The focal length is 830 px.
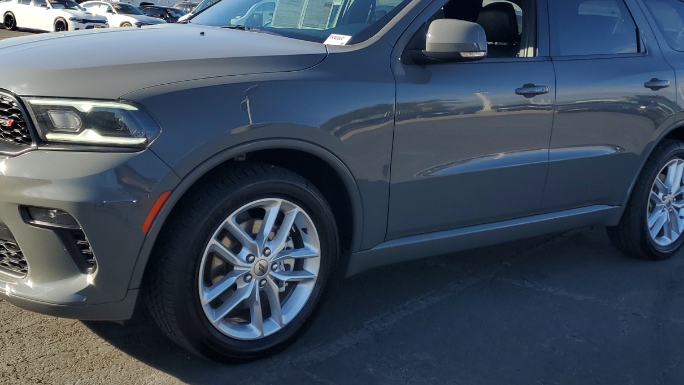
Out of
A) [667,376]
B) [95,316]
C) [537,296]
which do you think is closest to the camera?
[95,316]

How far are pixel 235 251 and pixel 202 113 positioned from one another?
60 centimetres

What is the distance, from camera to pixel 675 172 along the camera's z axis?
17.6 feet

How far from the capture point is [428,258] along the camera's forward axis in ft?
16.4

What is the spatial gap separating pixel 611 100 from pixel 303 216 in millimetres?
2201

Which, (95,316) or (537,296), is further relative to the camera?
(537,296)

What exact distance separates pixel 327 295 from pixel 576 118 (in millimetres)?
1789

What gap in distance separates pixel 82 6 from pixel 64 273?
36493 mm

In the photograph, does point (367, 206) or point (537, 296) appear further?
point (537, 296)

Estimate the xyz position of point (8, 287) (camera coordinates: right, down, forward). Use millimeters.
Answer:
(-1224, 348, 3071)

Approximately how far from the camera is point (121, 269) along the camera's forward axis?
2.99 m

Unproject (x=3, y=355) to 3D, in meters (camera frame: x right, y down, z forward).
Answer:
(-1.36, 0.66, 3.37)

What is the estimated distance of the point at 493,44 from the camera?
425cm

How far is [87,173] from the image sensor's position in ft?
9.42

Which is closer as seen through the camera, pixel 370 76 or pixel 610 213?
pixel 370 76

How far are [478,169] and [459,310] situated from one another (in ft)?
2.42

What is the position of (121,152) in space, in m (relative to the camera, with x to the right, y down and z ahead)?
(-0.77, -0.14, 2.91)

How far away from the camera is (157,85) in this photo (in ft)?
9.89

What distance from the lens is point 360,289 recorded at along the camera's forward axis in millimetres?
4446

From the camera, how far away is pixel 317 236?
11.5 ft

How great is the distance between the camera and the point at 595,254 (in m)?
5.47

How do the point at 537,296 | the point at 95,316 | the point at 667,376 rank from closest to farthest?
1. the point at 95,316
2. the point at 667,376
3. the point at 537,296

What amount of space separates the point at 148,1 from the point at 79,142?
5604 centimetres
